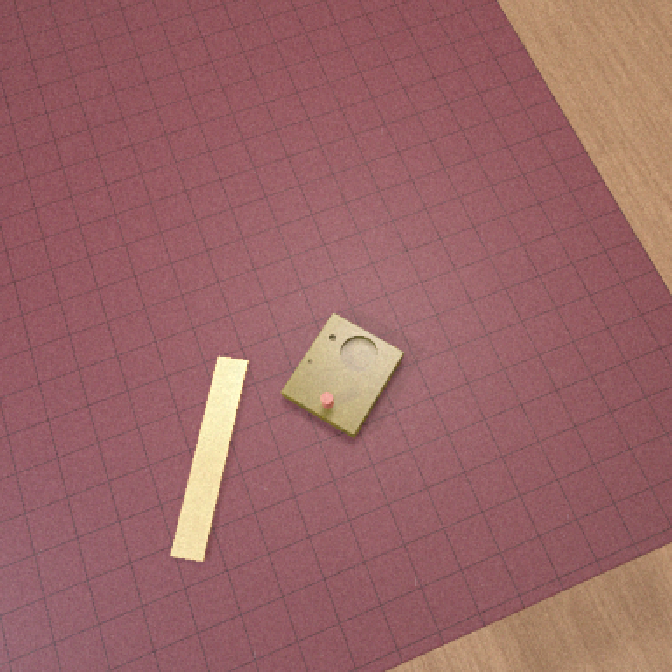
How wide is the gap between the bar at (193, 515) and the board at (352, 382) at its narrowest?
~0.042 metres
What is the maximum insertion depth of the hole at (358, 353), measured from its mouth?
~0.009 metres
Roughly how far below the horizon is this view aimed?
~70 deg
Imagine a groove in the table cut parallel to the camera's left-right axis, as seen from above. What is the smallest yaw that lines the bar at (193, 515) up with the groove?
~80 deg
